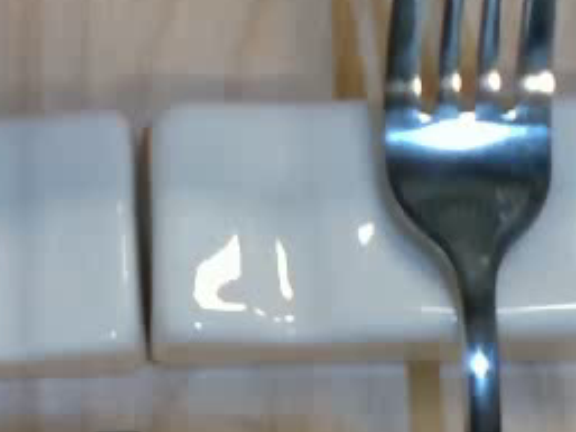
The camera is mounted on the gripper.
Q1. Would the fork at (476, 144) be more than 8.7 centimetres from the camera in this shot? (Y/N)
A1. Y

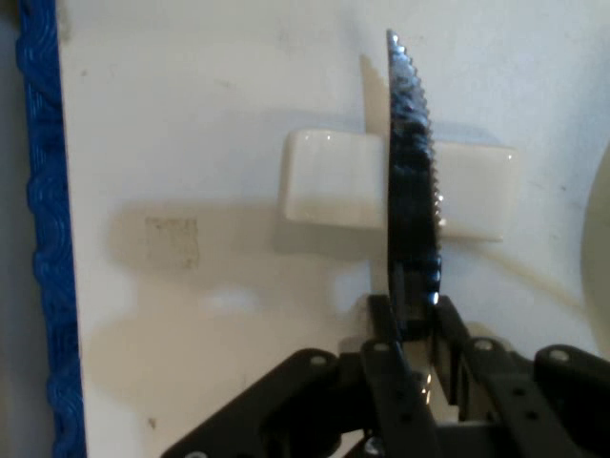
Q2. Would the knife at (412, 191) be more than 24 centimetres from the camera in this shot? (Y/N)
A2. N

